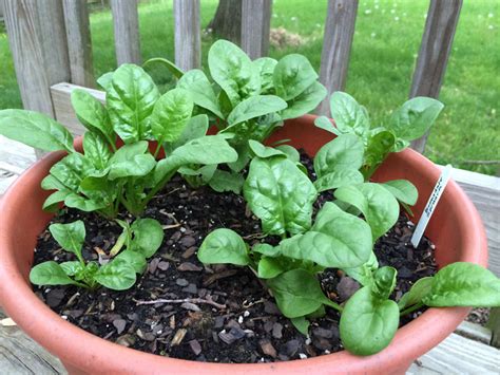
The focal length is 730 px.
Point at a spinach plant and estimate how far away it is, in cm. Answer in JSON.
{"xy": [246, 101], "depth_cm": 64.6}
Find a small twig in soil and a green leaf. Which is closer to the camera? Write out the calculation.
Small twig in soil: pixel (183, 301), depth ≈ 59.4 cm
Green leaf: pixel (331, 240), depth ≈ 51.5 cm
Depths: 51.5 < 59.4
Closer: green leaf
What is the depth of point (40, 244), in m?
0.660
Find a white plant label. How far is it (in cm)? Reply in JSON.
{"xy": [431, 205], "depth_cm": 63.6}
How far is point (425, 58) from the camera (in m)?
0.803
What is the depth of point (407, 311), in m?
0.572
